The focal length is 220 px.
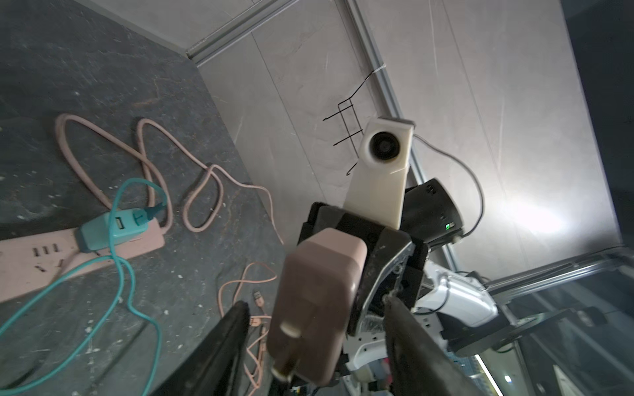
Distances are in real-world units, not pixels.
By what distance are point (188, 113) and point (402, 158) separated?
21.13 inches

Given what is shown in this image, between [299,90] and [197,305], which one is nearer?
[197,305]

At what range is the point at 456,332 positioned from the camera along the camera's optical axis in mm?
380

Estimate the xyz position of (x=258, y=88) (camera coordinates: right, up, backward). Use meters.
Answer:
(-0.180, 0.294, -0.693)

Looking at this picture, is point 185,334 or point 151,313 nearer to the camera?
point 151,313

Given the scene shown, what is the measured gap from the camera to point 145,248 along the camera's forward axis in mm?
283

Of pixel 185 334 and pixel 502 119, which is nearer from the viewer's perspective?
pixel 185 334

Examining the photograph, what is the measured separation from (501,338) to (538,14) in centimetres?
72.0

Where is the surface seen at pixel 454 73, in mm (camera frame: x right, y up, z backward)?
(381, 298, -609)

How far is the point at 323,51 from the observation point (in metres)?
0.651

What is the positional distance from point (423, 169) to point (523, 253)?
388 mm

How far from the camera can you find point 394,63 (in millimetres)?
625

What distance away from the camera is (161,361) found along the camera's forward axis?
0.902 ft

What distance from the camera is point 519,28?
56.9 centimetres

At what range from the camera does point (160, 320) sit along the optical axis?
292 millimetres

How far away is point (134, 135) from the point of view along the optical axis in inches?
14.26

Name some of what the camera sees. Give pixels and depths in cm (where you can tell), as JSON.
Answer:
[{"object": "pink USB charger block", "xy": [315, 284]}, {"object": "power strip", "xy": [34, 261]}, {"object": "teal charger", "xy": [117, 230], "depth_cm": 21.9}]

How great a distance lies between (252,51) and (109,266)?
0.632 metres
